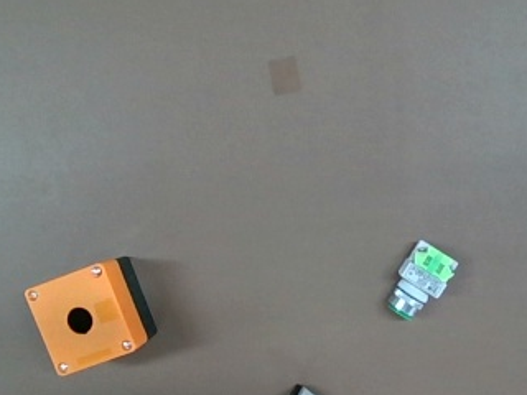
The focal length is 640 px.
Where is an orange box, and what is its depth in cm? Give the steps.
Location: (91, 311)
Edge pixels: (42, 335), (143, 296)
Apparent span = sqrt((143 - 42)^2 + (335 - 296)^2) = 108 px
Actual span ≈ 8.8 cm
Depth = focal length * actual span / apparent span = 640 * 8.8 / 108 = 52.1 cm
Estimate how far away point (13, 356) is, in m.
0.59
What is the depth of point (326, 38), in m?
0.54
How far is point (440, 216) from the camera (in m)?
0.55
